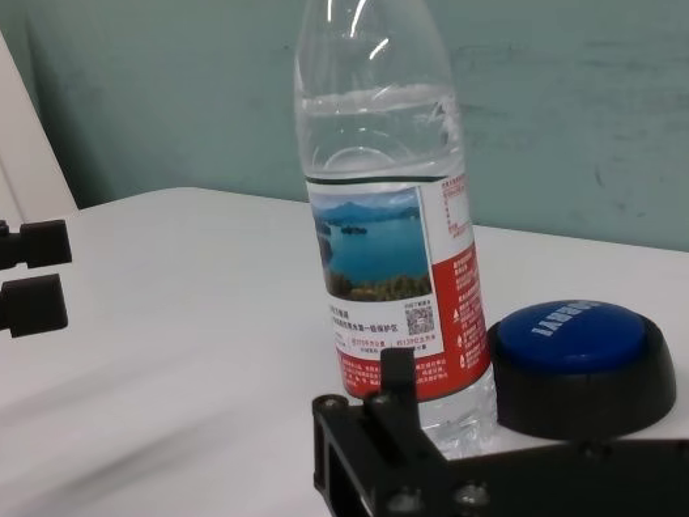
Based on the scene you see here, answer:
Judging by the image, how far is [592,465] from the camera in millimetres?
111

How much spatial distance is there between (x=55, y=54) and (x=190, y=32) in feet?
1.370

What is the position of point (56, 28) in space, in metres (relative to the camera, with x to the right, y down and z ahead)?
(-0.427, -0.343, 1.203)

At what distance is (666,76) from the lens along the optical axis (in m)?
0.501

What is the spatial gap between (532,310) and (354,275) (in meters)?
0.115

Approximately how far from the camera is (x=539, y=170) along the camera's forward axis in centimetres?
60.2

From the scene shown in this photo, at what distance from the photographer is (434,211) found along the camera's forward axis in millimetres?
289

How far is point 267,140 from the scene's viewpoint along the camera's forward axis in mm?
877

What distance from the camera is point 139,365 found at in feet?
1.599

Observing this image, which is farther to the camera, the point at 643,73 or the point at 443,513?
the point at 643,73

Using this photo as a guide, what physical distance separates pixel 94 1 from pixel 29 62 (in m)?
0.311

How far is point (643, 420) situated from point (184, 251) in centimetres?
48.1

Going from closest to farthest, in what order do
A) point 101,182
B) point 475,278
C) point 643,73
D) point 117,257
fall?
point 475,278, point 643,73, point 117,257, point 101,182

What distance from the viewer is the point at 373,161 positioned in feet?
0.921

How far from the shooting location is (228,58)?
2.886ft

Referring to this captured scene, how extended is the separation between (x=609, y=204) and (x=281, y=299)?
245 mm

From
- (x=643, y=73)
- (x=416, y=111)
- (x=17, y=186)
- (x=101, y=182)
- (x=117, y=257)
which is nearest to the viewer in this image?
(x=416, y=111)

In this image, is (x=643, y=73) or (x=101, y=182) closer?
(x=643, y=73)

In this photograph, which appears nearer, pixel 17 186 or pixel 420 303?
pixel 420 303

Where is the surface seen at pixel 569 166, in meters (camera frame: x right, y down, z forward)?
(0.166, -0.068, 0.580)

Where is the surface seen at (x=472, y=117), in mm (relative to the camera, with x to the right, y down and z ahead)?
(103, -114, 634)

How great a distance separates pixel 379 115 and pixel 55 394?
286 millimetres

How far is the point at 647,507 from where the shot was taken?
103 mm
